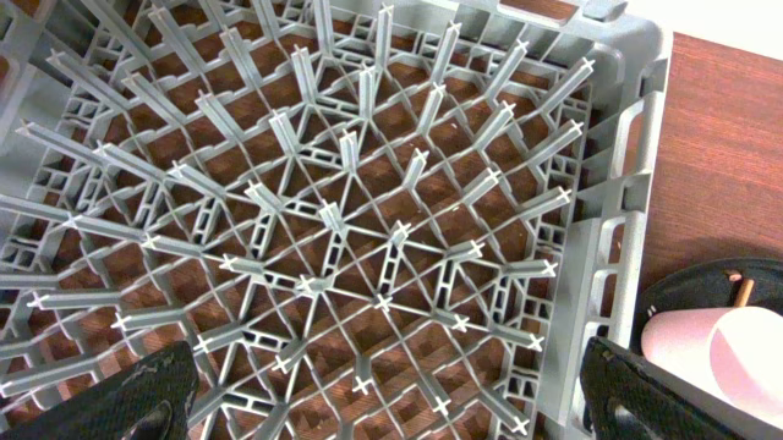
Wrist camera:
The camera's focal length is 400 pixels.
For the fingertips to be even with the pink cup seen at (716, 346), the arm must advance 15.5 cm.
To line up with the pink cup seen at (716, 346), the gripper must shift right.
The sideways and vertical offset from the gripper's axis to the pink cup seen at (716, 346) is 24.5 cm right and 14.4 cm down.
